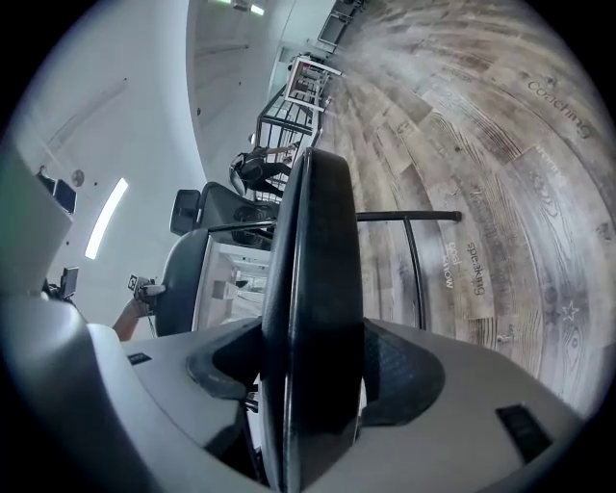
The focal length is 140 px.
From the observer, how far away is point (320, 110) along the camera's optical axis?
205.9 centimetres

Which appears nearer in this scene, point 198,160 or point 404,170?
point 404,170

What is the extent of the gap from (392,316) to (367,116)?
1.11 metres

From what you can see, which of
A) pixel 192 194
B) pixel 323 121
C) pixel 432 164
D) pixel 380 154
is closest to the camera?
pixel 432 164

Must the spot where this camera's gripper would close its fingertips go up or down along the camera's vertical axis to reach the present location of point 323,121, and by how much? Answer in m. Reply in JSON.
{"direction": "up", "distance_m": 1.972}

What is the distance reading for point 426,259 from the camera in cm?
36.0

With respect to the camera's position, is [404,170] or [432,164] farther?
[404,170]

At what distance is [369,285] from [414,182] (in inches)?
16.68

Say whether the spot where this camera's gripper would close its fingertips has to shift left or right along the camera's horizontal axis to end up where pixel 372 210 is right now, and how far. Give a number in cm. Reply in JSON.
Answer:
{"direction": "right", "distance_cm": 27.6}

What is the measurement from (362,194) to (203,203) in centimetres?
100.7

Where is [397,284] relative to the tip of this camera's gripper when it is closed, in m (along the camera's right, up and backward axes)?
(0.290, -0.087, -0.338)

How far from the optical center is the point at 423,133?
36.4cm

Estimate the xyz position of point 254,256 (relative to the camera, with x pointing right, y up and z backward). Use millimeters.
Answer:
(-335, -77, -797)

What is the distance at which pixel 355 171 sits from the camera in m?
0.81

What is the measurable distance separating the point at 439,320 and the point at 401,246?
0.845ft

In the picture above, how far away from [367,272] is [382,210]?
27.0 centimetres

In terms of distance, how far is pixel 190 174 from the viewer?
2.54 meters

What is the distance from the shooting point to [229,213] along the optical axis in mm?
986

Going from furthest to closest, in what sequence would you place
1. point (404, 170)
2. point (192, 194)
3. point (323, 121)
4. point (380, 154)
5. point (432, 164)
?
point (323, 121)
point (192, 194)
point (380, 154)
point (404, 170)
point (432, 164)

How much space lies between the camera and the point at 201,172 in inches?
98.89

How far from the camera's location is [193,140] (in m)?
1.81

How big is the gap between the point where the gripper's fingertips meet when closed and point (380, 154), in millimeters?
763

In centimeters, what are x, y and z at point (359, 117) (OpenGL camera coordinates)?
(33.1, 89.8, -82.7)

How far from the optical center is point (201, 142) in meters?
2.02

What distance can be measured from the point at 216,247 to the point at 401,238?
91.5 centimetres

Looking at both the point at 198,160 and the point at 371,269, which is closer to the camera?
the point at 371,269

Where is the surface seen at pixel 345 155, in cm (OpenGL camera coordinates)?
(24.0, 66.1, -98.9)
